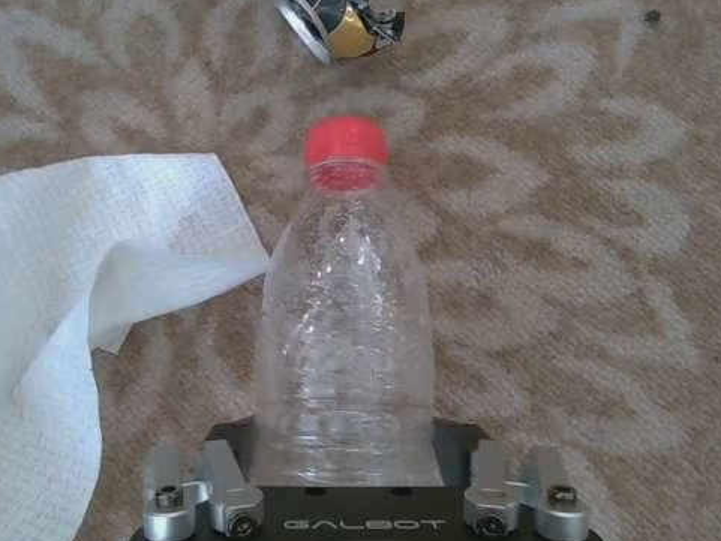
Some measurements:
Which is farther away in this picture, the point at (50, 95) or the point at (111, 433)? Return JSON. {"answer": "point at (50, 95)"}
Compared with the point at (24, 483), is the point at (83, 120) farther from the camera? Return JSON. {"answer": true}
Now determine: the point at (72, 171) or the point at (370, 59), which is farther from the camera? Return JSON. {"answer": "point at (370, 59)"}
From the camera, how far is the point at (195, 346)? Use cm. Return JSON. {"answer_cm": 23.5}
